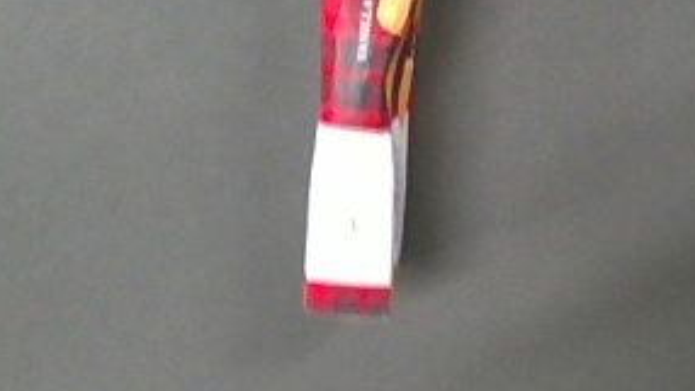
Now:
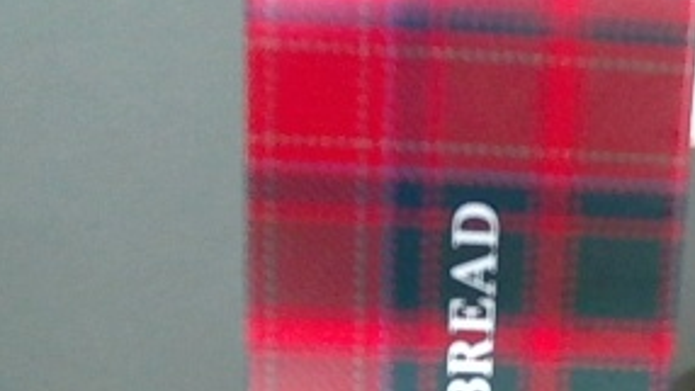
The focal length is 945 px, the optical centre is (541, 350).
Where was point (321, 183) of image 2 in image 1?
moved
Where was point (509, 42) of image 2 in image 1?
moved
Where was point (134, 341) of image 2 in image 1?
[589, 130]
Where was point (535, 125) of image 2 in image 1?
moved
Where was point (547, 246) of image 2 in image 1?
moved
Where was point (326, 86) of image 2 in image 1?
moved
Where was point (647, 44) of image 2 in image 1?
moved
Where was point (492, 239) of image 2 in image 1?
moved
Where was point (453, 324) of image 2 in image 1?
moved
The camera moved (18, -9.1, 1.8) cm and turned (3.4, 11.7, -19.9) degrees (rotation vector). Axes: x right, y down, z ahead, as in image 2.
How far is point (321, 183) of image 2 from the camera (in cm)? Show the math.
In image 1: it moved, so can't triangulate
Depth ≈ 8.0 cm
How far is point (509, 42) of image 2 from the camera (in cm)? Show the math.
In image 1: it moved, so can't triangulate
Depth ≈ 7.8 cm
